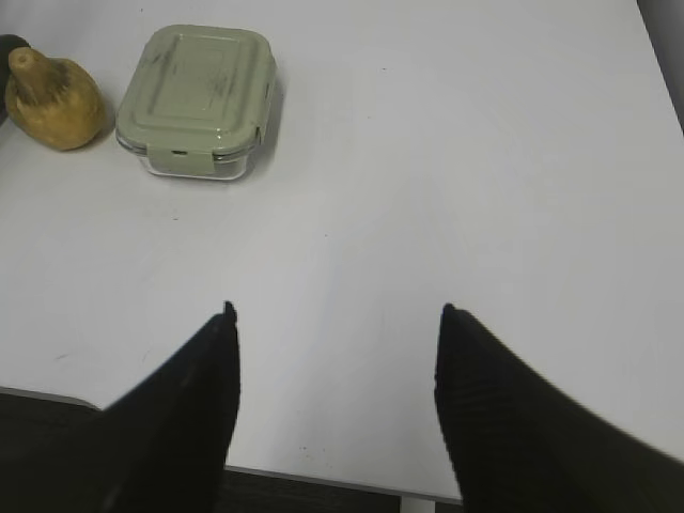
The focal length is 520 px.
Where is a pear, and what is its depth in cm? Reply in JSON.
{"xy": [51, 97], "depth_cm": 38.4}
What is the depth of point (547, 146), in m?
0.470
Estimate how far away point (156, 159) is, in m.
0.377
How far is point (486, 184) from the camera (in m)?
0.441
